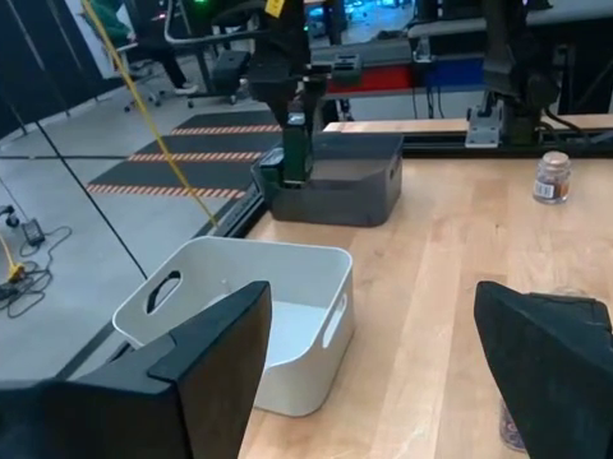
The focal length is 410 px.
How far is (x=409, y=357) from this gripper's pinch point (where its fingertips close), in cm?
28.8

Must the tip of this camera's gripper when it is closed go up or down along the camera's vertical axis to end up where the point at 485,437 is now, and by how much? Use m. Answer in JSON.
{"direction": "down", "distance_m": 0.134}

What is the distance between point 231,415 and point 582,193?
590 millimetres

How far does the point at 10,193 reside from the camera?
3481 millimetres

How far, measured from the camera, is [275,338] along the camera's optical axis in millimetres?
420

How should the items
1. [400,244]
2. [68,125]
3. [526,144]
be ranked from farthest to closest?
[68,125]
[526,144]
[400,244]

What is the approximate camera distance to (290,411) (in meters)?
0.34

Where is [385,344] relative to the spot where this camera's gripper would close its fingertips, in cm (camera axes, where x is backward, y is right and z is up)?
(-27.7, 5.7, -8.9)

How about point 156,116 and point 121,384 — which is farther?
point 156,116

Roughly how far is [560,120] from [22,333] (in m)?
2.22

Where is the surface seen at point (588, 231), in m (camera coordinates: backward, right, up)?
(-0.458, 0.329, -0.002)

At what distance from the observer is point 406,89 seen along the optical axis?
2.17 meters

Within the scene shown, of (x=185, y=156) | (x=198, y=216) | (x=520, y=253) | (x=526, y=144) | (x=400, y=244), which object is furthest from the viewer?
(x=185, y=156)

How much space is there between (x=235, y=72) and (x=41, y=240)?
2701mm

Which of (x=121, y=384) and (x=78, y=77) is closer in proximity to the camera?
(x=121, y=384)

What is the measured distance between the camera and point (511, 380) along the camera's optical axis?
0.09m

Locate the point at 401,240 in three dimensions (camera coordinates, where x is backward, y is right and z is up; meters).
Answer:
(-0.516, 0.121, -0.014)

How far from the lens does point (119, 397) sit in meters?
0.05

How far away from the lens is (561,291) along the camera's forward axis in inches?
15.49

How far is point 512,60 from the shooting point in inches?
21.60

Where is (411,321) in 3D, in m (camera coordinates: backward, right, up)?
(-0.402, 0.105, -0.092)

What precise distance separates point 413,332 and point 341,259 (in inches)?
3.91

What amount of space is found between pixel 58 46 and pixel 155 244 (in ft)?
13.05

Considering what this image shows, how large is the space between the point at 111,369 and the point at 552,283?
0.44 metres

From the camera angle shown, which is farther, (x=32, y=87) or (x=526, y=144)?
(x=32, y=87)

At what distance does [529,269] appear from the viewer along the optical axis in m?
0.43

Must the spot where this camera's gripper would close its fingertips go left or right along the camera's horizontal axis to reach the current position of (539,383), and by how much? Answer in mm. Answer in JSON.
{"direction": "right", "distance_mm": 27}
